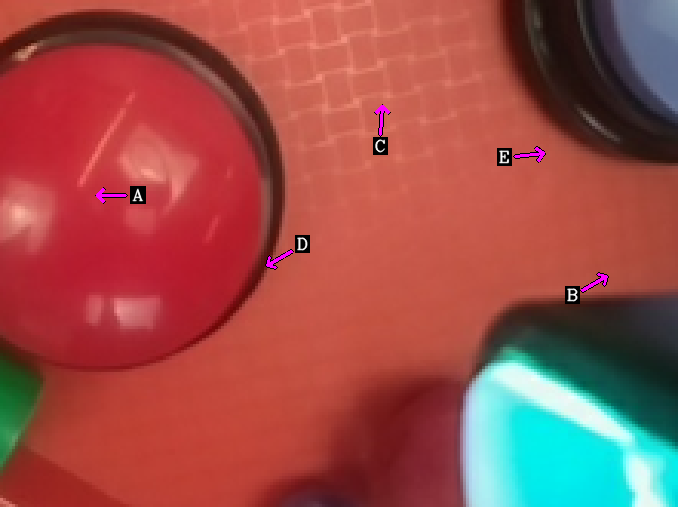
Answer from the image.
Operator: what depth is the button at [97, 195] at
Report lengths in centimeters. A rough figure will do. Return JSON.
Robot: {"value_cm": 15}
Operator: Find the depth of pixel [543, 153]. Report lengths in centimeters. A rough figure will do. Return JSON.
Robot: {"value_cm": 21}
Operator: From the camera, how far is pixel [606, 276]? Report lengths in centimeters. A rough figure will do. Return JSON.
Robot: {"value_cm": 22}
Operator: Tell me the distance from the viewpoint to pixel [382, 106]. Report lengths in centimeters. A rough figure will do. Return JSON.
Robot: {"value_cm": 20}
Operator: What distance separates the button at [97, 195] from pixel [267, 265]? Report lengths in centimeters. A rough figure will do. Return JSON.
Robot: {"value_cm": 5}
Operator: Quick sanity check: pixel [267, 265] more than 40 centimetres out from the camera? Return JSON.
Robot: {"value": false}
